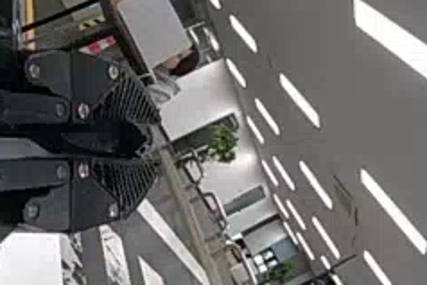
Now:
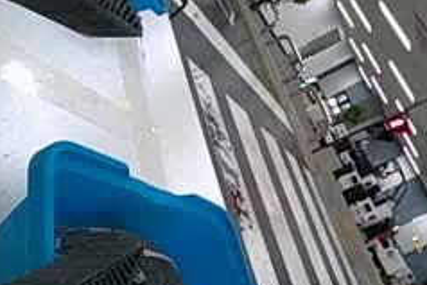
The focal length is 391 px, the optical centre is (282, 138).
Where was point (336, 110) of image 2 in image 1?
[262, 268]
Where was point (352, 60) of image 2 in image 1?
[277, 215]
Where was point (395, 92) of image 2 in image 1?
[321, 248]
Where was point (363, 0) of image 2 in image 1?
[285, 161]
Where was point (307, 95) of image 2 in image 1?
[232, 253]
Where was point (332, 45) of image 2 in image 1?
[257, 201]
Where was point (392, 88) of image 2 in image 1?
[317, 245]
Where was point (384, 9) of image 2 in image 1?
[305, 170]
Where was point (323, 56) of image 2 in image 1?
[248, 212]
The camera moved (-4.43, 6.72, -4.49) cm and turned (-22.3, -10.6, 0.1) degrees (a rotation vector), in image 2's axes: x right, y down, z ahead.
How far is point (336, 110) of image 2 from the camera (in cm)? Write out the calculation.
Match in image 1: (262, 268)
Lens distortion: small
Corrected for the turn = (262, 268) rotated by (22.3, 10.6, -0.1) degrees = (335, 111)
Shift in x = 335 - 336 = -1 px, too small to triangulate
Depth by eye: about 786.8 cm
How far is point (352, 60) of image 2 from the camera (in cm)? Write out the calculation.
Match in image 1: (277, 215)
Lens distortion: small
Corrected for the turn = (277, 215) rotated by (22.3, 10.6, -0.1) degrees = (351, 60)
Shift in x = 351 - 352 = -1 px, too small to triangulate
Depth by eye: about 764.7 cm
